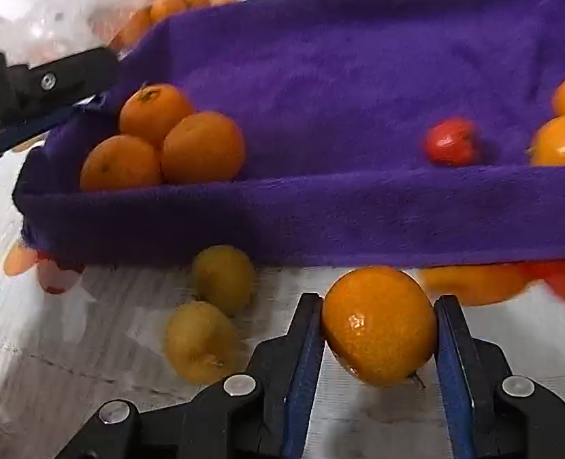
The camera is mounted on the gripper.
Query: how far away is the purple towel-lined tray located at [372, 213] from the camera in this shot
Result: Around 5.3 inches.
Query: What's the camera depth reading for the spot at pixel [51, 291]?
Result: Around 7.7 inches.
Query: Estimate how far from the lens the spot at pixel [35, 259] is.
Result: Around 8.5 inches.
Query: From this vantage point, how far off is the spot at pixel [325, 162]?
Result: Around 7.5 inches.
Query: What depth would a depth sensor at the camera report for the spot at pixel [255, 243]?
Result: Around 6.2 inches.
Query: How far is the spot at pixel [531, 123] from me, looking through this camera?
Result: Around 6.6 inches.
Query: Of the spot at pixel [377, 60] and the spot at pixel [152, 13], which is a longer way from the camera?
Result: The spot at pixel [152, 13].
